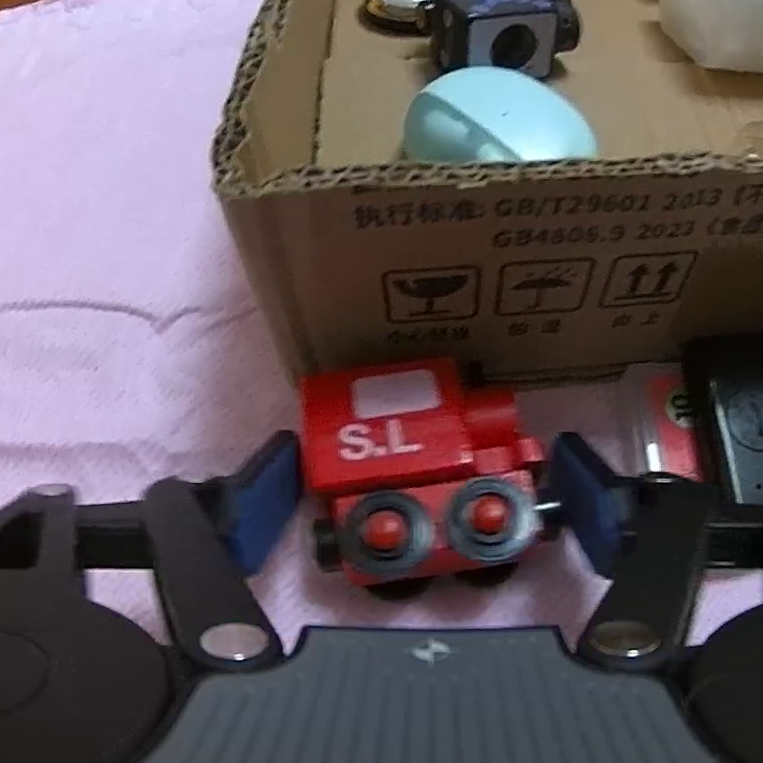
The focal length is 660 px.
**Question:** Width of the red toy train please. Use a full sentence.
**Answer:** The real-world width of the red toy train is close to 0.049 m.

